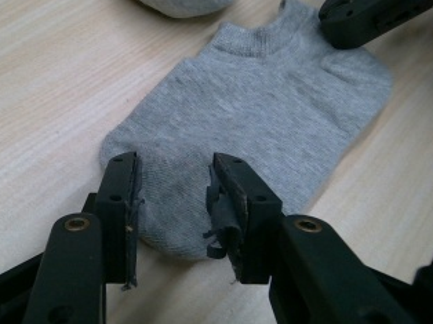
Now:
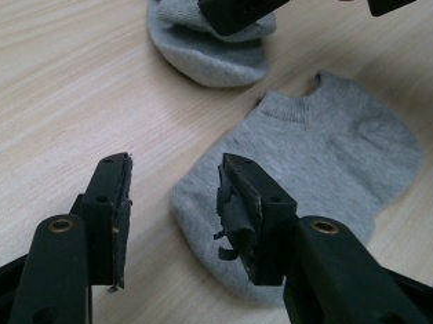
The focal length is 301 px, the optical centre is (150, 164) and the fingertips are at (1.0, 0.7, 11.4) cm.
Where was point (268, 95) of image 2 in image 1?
[222, 28]
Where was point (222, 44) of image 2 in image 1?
out of view
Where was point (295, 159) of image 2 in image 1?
[247, 97]
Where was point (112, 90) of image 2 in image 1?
[50, 33]
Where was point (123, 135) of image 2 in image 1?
[61, 83]
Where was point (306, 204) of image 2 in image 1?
[257, 144]
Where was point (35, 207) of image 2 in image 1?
out of view
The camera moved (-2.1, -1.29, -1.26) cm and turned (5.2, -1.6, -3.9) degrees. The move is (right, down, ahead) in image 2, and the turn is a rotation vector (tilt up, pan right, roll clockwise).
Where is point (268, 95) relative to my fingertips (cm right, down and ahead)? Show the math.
Same point in image 1: (222, 28)
Lens distortion: small
With the camera's turn undone = (222, 28) rotated by (-5.2, 1.6, 3.9) degrees = (236, 64)
Shift in x = 236 - 268 = -32 px
Pixels from centre = 236 - 150 = 86 px
Depth = (focal length * move right - pixels from centre * move ahead) / shift = (301 * (-2.1) - 86 * (-1.26)) / (-32) = (-632.1 - (-108.36)) / (-32) = -523.74 / (-32) = 16.4 cm
Right of the camera = (x - centre x) * depth / focal length = (268 - 150) * 16.4 / 301 = 6.4 cm
Down from the camera = (y - centre y) * depth / focal length = (95 - 164) * 16.4 / 301 = -3.8 cm
From the fingertips = (right, down, depth) - fingertips = (6.4, -3.8, 16.4) - (1.0, 0.7, 11.4) = (5.4, -4.5, 5.0) cm
Between the fingers? no
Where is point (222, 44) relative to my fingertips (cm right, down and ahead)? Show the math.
Same point in image 1: out of view, so can't triangulate
Estimated depth: about 18.0 cm
Right of the camera = (x - centre x) * depth / focal length = (222 - 150) * 18.0 / 301 = 4.3 cm
Down from the camera = (y - centre y) * depth / focal length = (44 - 164) * 18.0 / 301 = -7.2 cm
From the fingertips = (right, down, depth) - fingertips = (4.3, -7.2, 18.0) - (1.0, 0.7, 11.4) = (3.3, -7.9, 6.6) cm
Between the fingers? no
